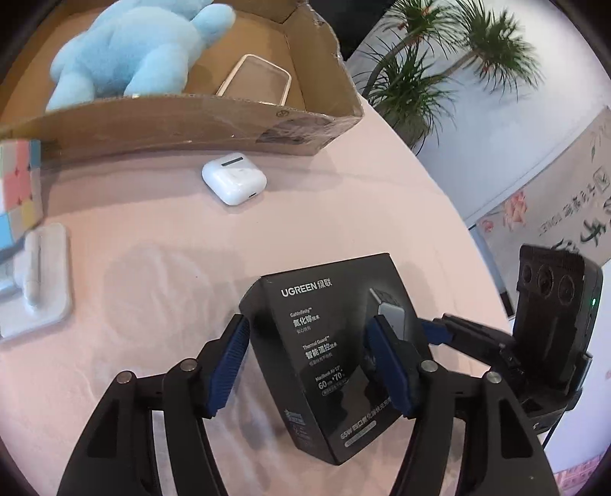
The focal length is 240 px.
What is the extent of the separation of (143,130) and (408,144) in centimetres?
158.9

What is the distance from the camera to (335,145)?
12.09 inches

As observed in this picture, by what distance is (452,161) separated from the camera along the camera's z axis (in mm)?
1304

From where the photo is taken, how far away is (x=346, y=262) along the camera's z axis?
0.437 feet

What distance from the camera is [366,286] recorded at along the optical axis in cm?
13.3

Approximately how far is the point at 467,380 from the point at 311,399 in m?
0.07

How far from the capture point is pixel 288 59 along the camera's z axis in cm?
27.8

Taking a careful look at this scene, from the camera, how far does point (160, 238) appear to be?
13.2 centimetres

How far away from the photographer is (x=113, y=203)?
122 millimetres

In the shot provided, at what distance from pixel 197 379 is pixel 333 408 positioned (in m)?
0.06

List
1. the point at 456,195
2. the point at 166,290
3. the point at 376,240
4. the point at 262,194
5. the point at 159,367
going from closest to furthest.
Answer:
the point at 159,367 < the point at 166,290 < the point at 262,194 < the point at 376,240 < the point at 456,195

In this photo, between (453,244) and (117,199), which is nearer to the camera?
(117,199)

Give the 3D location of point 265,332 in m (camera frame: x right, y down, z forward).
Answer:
(-0.020, 0.037, 0.111)

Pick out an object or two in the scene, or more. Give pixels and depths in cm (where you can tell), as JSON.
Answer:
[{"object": "clear phone case", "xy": [254, 80]}, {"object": "white holder", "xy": [38, 279]}, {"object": "black UGREEN charger box", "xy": [328, 343], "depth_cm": 10.7}, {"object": "cardboard box", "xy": [191, 118], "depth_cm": 13.8}, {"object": "blue plush toy", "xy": [130, 53]}, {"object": "pastel puzzle cube", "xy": [19, 187]}]

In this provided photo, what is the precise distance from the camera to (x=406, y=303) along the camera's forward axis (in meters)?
0.15

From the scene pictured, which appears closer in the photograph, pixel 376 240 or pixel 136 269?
pixel 136 269

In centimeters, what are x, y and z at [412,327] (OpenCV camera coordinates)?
(7.1, 4.7, 13.9)

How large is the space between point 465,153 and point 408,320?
5.461ft
